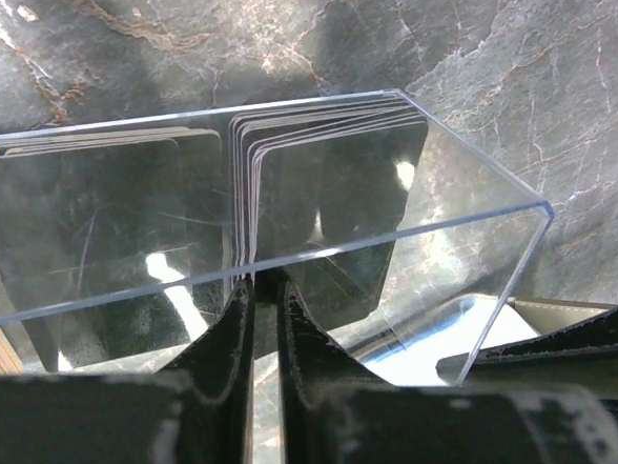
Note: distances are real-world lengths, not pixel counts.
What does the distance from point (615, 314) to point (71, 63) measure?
14.6 centimetres

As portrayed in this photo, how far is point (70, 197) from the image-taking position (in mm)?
115

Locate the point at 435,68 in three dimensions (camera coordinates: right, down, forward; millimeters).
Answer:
(39, -51, 144)

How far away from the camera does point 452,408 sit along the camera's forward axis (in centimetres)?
3.3

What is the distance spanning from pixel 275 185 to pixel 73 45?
6.0 centimetres

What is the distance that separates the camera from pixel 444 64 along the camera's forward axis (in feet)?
0.475

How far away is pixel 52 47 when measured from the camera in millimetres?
101

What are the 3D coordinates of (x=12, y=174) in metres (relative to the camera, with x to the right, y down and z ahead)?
(-0.075, -0.015, 0.109)

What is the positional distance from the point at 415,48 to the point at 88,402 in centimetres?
13.4

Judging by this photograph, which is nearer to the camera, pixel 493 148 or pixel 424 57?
pixel 424 57

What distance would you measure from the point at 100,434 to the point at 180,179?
0.335 ft

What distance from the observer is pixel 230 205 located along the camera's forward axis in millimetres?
130

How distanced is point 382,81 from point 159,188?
74mm

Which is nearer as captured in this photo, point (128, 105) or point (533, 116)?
point (128, 105)

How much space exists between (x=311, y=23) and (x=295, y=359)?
0.087 m

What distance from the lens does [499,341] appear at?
237 mm

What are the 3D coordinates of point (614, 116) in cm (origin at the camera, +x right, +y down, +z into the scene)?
(12.2, -4.6, 19.1)

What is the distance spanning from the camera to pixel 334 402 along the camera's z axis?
0.033 metres

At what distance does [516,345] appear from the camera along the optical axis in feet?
0.448

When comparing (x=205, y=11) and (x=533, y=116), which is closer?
(x=205, y=11)

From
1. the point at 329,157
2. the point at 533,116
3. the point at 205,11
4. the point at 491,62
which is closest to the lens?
the point at 205,11

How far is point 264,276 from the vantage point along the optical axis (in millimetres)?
137

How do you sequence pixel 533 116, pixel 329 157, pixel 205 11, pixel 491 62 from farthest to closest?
pixel 533 116, pixel 491 62, pixel 329 157, pixel 205 11
